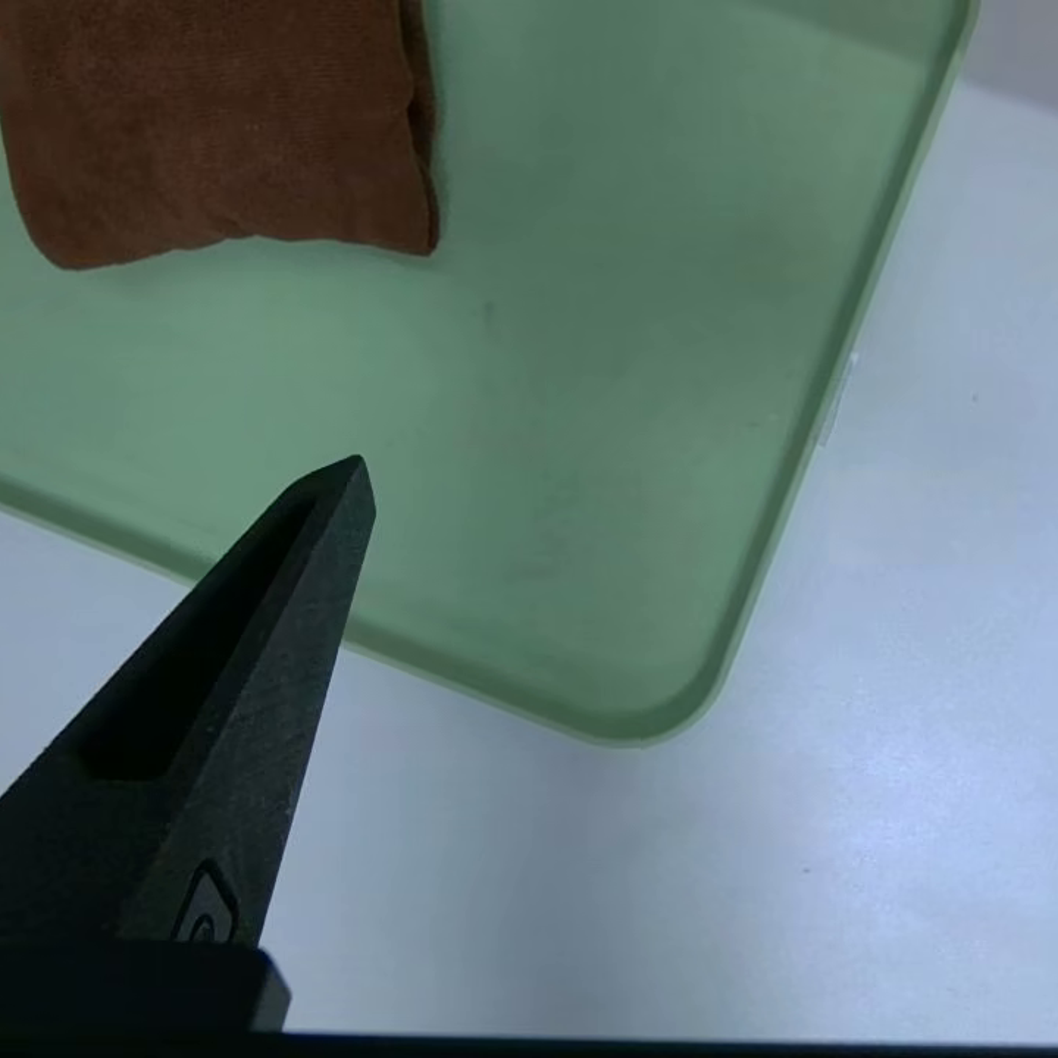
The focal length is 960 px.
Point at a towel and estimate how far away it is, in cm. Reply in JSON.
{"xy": [212, 119], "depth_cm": 24.6}
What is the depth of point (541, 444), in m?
0.303
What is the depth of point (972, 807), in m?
0.300
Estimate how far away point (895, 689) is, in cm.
30.0
